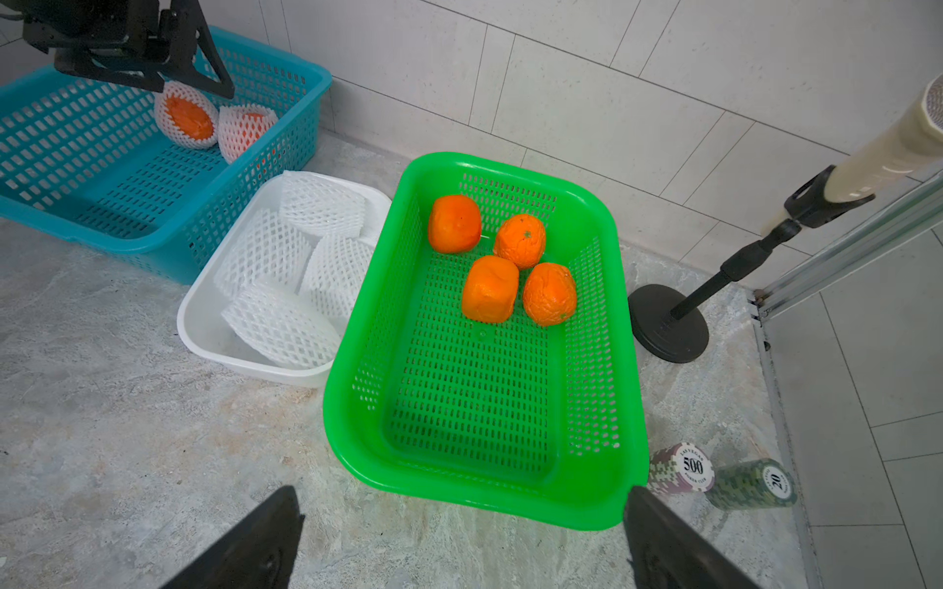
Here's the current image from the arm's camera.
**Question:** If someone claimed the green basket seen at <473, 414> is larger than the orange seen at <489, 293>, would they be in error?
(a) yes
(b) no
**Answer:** (b)

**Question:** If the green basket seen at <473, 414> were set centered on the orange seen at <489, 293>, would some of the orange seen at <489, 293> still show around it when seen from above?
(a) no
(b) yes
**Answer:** (a)

